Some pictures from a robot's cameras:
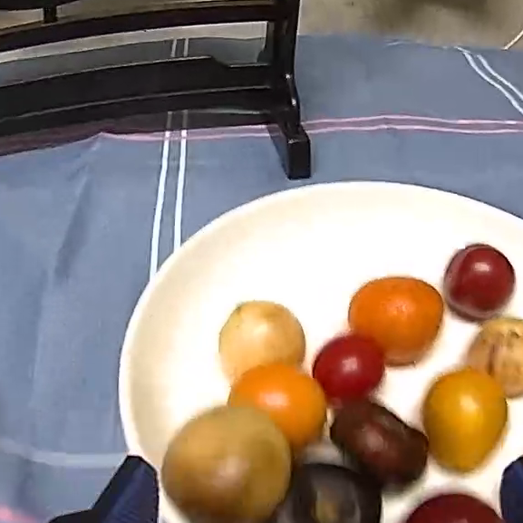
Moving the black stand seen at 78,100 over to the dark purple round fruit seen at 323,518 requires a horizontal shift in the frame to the right.
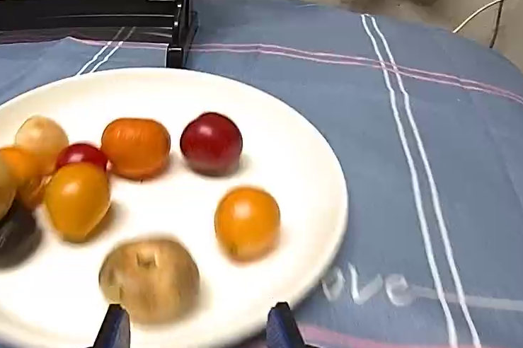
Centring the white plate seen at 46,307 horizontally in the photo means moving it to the right.
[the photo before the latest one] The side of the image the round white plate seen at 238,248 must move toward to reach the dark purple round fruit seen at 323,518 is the right.
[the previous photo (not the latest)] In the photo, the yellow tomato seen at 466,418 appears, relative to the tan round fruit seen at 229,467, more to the right.
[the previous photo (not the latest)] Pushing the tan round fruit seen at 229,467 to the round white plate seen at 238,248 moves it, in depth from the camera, farther
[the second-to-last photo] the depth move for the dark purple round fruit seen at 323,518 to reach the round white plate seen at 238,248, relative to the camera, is farther
